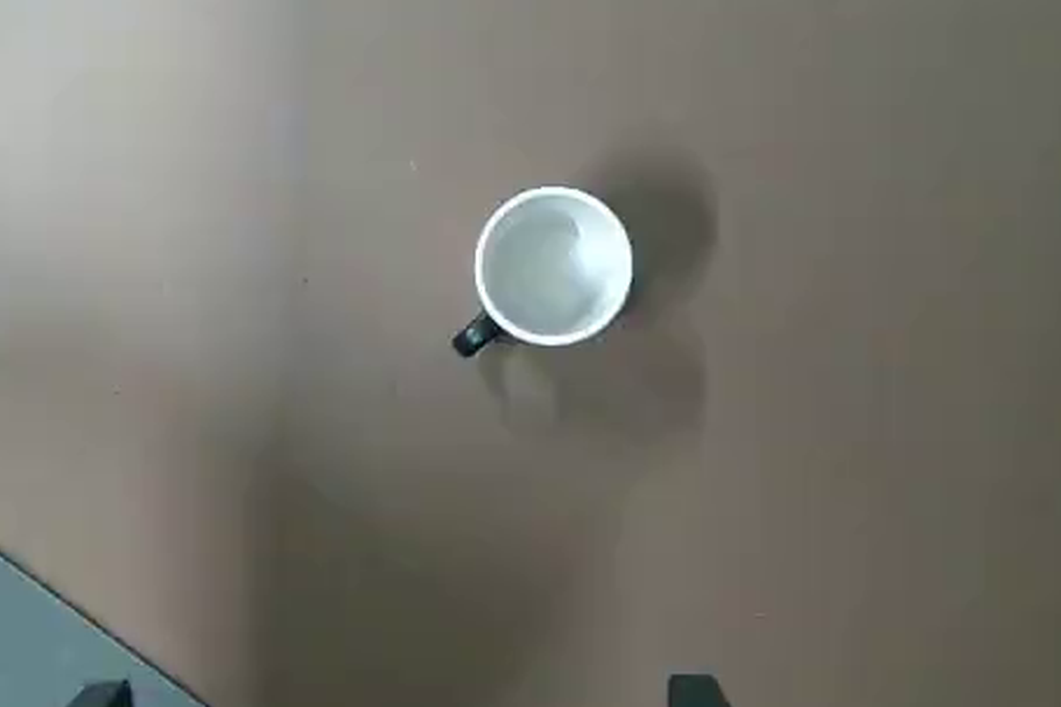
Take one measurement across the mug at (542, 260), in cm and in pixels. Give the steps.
Physical size ≈ 9.9 cm
Opposite edges: (542, 187), (542, 344)
Size in the image = 344 - 187 = 157 px
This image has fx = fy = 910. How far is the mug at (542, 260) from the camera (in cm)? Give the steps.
Depth = focal length * physical size / size in the image = 910 * 9.9 / 157 = 57.4 cm
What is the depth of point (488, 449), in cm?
63.1
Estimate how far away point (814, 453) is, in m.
0.630
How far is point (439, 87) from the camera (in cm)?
62.1
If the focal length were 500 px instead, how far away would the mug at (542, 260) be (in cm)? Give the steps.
Depth = focal length * physical size / size in the image = 500 * 9.9 / 157 = 31.5 cm
